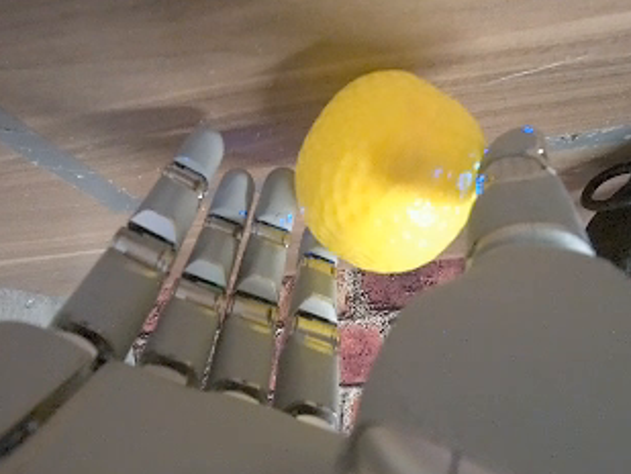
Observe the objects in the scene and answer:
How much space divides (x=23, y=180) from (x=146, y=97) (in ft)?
0.317

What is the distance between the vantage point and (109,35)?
0.129 metres

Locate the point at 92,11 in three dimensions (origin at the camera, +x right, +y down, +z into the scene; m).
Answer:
(-0.059, -0.054, 0.120)

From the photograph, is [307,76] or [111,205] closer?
[307,76]

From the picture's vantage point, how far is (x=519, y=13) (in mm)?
141

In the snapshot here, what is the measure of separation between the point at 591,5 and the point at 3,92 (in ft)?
0.594

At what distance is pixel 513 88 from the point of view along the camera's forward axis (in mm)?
180

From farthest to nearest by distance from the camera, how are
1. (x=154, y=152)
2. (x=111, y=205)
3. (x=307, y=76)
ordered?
(x=111, y=205), (x=154, y=152), (x=307, y=76)

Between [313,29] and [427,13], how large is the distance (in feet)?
0.105

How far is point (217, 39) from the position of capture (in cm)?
13.5

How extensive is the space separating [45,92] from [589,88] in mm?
195

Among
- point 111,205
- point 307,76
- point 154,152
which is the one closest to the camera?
point 307,76

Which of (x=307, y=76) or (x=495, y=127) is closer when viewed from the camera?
(x=307, y=76)

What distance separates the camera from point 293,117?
0.180 meters

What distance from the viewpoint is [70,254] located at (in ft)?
1.090

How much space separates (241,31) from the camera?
0.438 feet

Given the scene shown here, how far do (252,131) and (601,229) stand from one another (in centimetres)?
20.3

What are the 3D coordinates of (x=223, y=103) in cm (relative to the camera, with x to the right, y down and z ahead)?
(-3.4, -4.4, 16.7)

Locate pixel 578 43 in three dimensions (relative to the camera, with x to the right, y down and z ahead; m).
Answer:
(0.082, -0.055, 0.158)

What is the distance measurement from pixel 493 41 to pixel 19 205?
9.12 inches

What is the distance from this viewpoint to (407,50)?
15.1 centimetres

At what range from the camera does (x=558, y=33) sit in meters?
0.152
